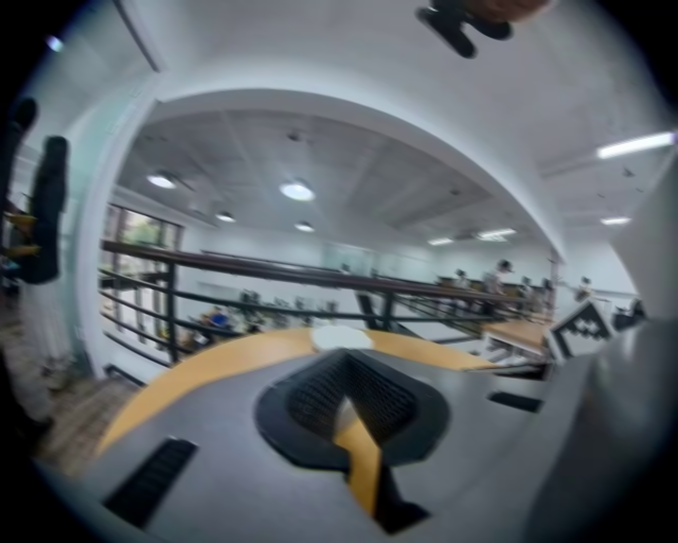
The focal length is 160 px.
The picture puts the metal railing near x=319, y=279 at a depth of 0.8 metres.
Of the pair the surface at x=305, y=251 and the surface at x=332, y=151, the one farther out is the surface at x=305, y=251.
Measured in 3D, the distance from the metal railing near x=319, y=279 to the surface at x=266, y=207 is 5.4 metres.
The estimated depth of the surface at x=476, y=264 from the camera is 4.8 metres.
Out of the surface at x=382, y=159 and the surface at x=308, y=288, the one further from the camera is the surface at x=308, y=288.
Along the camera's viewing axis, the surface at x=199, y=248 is 4.7 metres out.
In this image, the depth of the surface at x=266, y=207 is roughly 5.0 metres.
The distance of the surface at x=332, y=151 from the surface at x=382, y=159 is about 1.1 metres.
